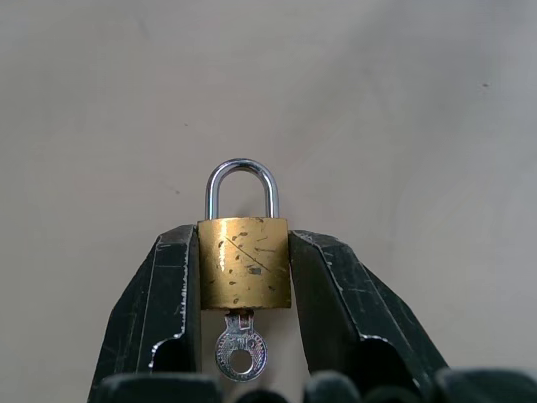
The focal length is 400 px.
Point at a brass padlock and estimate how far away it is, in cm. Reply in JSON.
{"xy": [245, 277], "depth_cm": 9.3}
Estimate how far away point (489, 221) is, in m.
0.12
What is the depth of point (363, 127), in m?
0.13
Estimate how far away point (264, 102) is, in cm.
13.9
